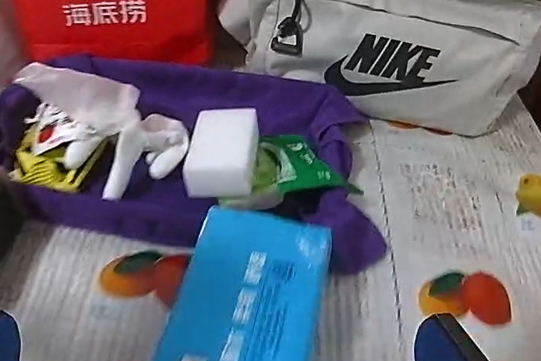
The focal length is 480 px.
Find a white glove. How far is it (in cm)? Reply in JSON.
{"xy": [122, 158], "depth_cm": 40.3}
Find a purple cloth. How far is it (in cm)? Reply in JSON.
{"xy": [270, 100], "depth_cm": 50.1}
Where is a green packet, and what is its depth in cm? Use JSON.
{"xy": [293, 166], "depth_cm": 39.7}
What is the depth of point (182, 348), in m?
0.26
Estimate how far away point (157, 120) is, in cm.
44.4
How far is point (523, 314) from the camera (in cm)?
32.2
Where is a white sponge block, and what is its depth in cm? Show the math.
Location: (220, 146)
Edges: (188, 150), (256, 154)
Apparent size = √((256 − 188)² + (154 − 150)²) = 68 px
Physical size ≈ 5.5 cm
Depth = focal length × physical size ÷ apparent size = 480 × 5.5 ÷ 68 = 38.8 cm
